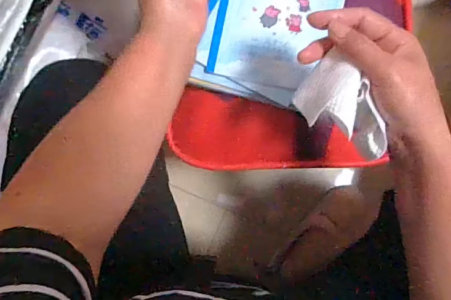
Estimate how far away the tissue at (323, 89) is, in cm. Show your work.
Edges: (333, 51), (310, 127)
Actual span ≈ 6.5 cm
Apparent span = √((333 − 310)² + (127 − 51)²) = 79 px
Focal length ≈ 400 px
Depth = focal length × actual span ÷ apparent span = 400 × 6.5 ÷ 79 = 32.9 cm
